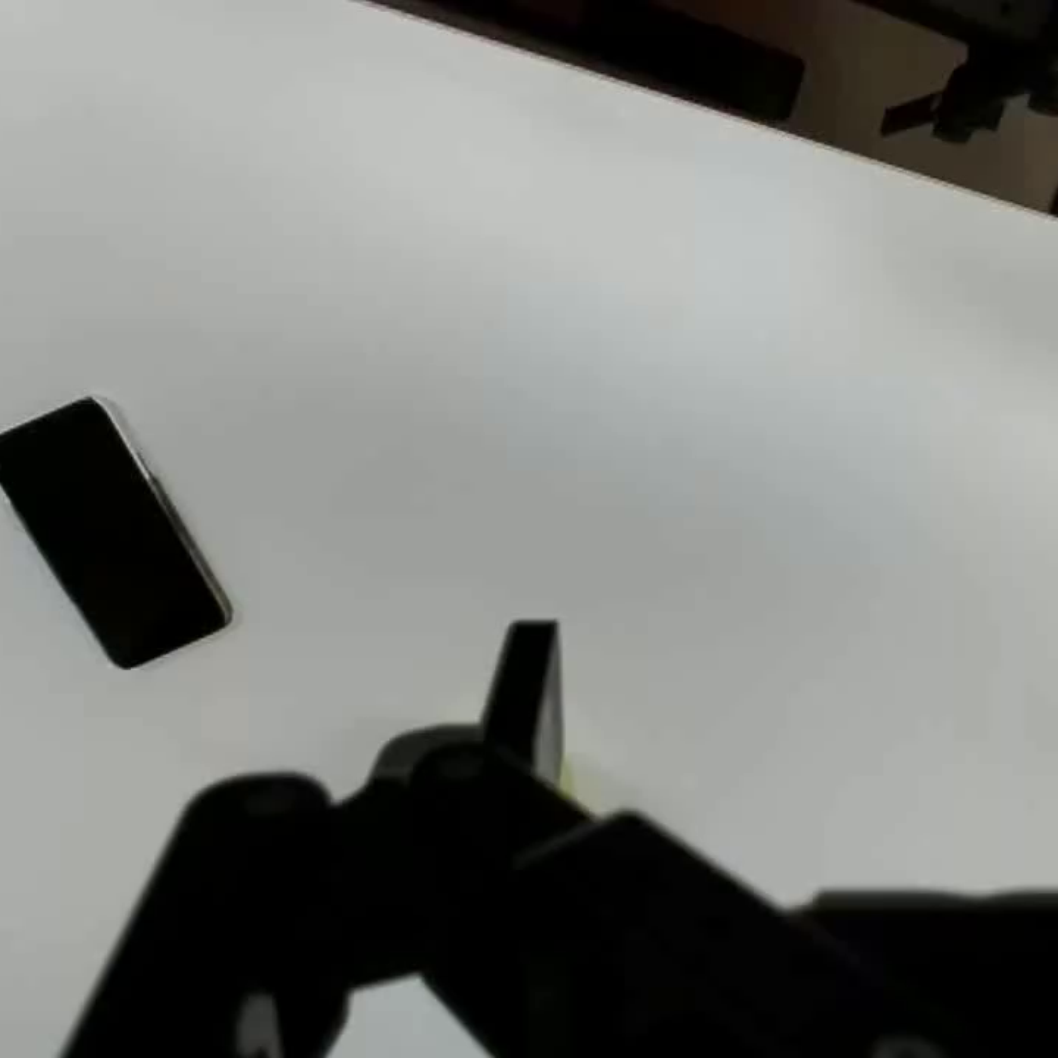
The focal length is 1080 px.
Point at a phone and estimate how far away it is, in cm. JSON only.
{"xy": [83, 490], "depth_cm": 59.1}
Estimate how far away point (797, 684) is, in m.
0.688
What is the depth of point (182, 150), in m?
0.559
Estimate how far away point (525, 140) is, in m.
0.581
